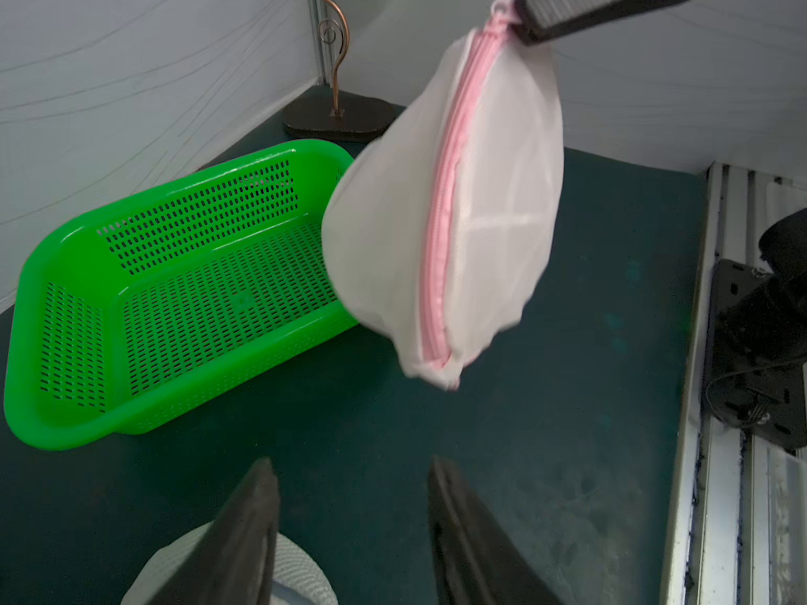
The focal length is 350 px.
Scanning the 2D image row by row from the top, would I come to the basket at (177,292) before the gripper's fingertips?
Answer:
yep
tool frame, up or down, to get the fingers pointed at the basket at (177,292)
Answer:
down
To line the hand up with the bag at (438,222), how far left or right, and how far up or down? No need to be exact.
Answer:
right by 3 cm, up by 5 cm
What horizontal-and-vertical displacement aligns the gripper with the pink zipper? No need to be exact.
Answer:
right by 5 cm, up by 10 cm
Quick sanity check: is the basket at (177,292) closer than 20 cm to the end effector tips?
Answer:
nope
